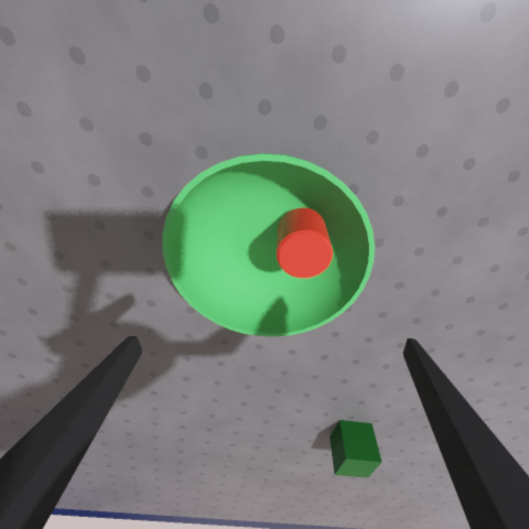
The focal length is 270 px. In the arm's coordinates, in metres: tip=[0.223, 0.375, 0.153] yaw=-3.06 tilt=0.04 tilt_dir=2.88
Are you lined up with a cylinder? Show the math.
Cylinder: at (303, 244)
Where the gripper would land: (276, 237)
Error right in the picture ≈ 0.016 m
Error up in the picture ≈ 0.016 m, after correcting for the viewing angle (in raw pixels, the point is below the landing spot)
Picture right, in the arm's axes = (cos(yaw), sin(yaw)) = (cos(-3.06), sin(-3.06)) = (-0.997, -0.082)
Picture up, in the arm's axes = (-sin(yaw), cos(yaw)) = (0.082, -0.997)
Move = error right × picture right + error up × picture up = 0.016 × (-0.997, -0.082) + 0.016 × (0.082, -0.997) = (-0.015, -0.017) m
Target = tip + move = (0.223, 0.375) + (-0.015, -0.017) = (0.208, 0.358) m
Length of the move = √((-0.015)² + (-0.017)²) = 0.023 m
Lined up (within 0.02 m)? 0.023 ≥ 0.02, so no
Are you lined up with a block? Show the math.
Block: at (354, 449)
Where the gripper would land: (276, 237)
Error right in the picture ≈ 0.078 m
Error up in the picture ≈ -0.247 m
Picture right, in the arm's axes = (cos(yaw), sin(yaw)) = (cos(-3.06), sin(-3.06)) = (-0.997, -0.082)
Picture up, in the arm's axes = (-sin(yaw), cos(yaw)) = (0.082, -0.997)
Move = error right × picture right + error up × picture up = 0.078 × (-0.997, -0.082) + (-0.247) × (0.082, -0.997) = (-0.098, 0.240) m
Target = tip + move = (0.223, 0.375) + (-0.098, 0.240) = (0.125, 0.615) m
Length of the move = √((-0.098)² + 0.240²) = 0.259 m
Lined up (within 0.02 m)? 0.259 ≥ 0.02, so no
